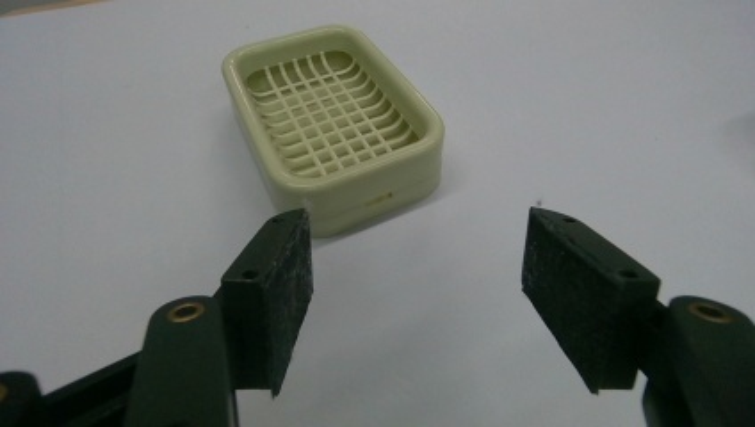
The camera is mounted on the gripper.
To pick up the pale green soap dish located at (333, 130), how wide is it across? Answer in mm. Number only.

85

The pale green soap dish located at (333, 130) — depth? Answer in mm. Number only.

206

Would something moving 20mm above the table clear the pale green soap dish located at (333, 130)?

no

